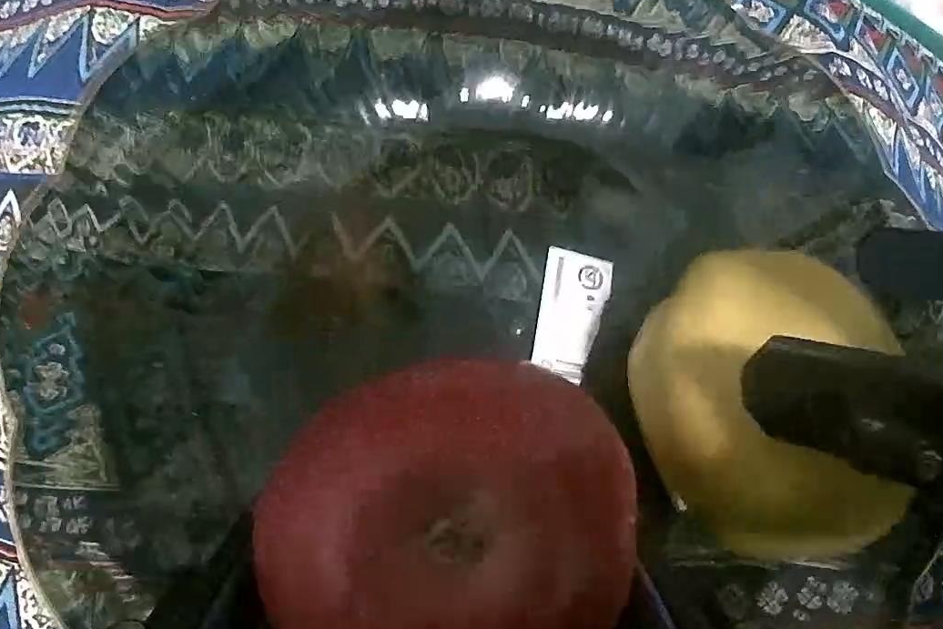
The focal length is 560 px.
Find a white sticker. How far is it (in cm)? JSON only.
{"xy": [572, 317], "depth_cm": 15.4}
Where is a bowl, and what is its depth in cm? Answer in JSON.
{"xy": [277, 63], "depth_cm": 16.0}
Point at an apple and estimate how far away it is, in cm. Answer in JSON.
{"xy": [444, 536], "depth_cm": 7.5}
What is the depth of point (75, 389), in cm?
13.3
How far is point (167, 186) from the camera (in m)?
0.158
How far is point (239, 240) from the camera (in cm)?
15.6
